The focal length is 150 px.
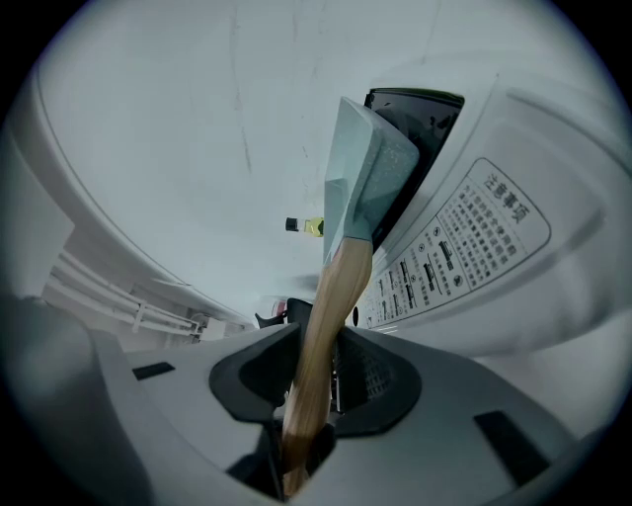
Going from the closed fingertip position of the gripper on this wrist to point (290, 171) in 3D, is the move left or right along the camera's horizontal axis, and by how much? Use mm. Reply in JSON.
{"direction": "left", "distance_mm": 60}

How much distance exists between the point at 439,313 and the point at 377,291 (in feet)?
0.25

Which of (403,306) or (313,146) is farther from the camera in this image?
(313,146)

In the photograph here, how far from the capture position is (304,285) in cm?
94.7

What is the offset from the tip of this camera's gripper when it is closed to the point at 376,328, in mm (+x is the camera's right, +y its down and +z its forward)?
(67, 26, 32)

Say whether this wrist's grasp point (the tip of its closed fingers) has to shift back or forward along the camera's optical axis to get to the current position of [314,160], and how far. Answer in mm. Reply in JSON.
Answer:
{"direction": "forward", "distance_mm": 195}

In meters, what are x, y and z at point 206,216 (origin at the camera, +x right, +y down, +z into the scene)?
(-0.430, -0.137, 0.487)

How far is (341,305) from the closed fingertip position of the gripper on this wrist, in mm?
34

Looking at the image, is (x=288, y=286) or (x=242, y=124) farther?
(x=288, y=286)

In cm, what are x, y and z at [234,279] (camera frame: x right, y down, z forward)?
(-61.4, 19.5, 99.3)

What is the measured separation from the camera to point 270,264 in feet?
2.44

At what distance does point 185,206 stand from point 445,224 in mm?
708

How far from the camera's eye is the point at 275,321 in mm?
863

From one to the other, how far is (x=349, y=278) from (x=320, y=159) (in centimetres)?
30.4

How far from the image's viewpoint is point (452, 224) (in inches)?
2.41

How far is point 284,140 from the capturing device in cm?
26.7

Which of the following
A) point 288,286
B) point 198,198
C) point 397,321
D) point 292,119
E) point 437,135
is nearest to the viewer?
point 437,135

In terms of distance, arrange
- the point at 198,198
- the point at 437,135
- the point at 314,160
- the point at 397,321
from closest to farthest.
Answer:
the point at 437,135 < the point at 397,321 < the point at 314,160 < the point at 198,198

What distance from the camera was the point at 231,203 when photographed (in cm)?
42.4

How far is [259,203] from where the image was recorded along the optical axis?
0.42 meters

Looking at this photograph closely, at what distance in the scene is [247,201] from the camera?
0.41 meters

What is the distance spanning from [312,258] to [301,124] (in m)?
0.50

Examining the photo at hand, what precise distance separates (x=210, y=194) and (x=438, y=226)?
1.810ft

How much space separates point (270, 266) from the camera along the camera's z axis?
0.76 metres

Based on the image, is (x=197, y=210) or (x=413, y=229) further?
(x=197, y=210)

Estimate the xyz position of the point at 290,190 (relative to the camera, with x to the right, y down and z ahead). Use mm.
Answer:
(-74, -165, 374)

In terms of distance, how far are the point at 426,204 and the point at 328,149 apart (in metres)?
0.28
